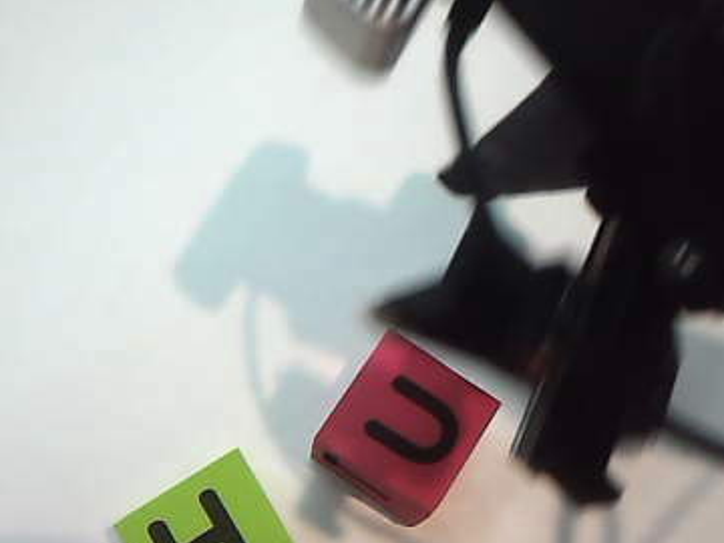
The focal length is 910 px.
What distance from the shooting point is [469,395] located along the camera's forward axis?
0.330 m

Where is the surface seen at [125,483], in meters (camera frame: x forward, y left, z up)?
(0.369, 0.096, -0.087)

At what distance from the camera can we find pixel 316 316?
0.397 metres

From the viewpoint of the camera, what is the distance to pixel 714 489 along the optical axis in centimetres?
38.6

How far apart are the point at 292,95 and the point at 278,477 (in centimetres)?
17.8

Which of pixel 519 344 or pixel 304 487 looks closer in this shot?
pixel 519 344

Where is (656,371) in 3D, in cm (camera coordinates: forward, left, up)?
(20.9, -6.7, -2.3)

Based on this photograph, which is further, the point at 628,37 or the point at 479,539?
the point at 479,539

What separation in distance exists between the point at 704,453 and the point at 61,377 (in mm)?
274

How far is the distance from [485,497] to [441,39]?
0.218m

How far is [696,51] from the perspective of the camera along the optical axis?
20.2cm

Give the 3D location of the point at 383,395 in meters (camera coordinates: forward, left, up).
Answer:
(0.330, -0.008, -0.045)

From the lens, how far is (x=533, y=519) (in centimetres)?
37.6

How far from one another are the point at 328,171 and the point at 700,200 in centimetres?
23.9

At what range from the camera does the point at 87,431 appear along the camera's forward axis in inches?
14.73

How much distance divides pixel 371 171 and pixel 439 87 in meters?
0.056

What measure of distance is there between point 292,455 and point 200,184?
0.426ft

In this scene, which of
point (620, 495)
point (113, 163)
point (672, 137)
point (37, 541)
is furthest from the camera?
point (113, 163)

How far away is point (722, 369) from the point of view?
15.88 inches

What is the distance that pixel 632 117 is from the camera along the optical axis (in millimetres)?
207

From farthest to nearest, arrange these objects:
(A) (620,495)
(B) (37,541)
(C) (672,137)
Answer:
(A) (620,495), (B) (37,541), (C) (672,137)

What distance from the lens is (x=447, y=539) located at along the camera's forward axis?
1.217ft

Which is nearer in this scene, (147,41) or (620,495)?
(620,495)
